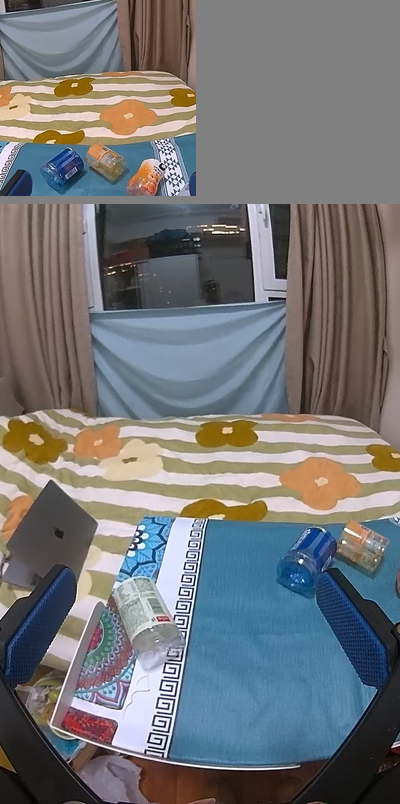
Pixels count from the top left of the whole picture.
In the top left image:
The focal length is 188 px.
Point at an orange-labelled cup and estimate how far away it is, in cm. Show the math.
Location: (105, 161)
Opposite edges: (88, 149), (122, 173)
Size in pixels = √((122 − 88)² + (173 − 149)²) = 42 px
Actual size ≈ 9.5 cm
Distance from the camera = focal length × actual size / size in pixels = 188 × 9.5 / 42 = 42.5 cm
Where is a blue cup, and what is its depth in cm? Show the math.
Location: (63, 168)
Opposite edges: (54, 156), (70, 179)
Size in pixels = √((70 − 54)² + (179 − 156)²) = 28 px
Actual size ≈ 6.0 cm
Distance from the camera = focal length × actual size / size in pixels = 188 × 6.0 / 28 = 40.3 cm
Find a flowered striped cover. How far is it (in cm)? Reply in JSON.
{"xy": [78, 106], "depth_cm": 102.8}
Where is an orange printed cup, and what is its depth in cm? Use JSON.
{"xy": [147, 181], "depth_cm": 34.1}
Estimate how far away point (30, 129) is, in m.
0.90
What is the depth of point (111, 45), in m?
1.54
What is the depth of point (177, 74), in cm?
148.9
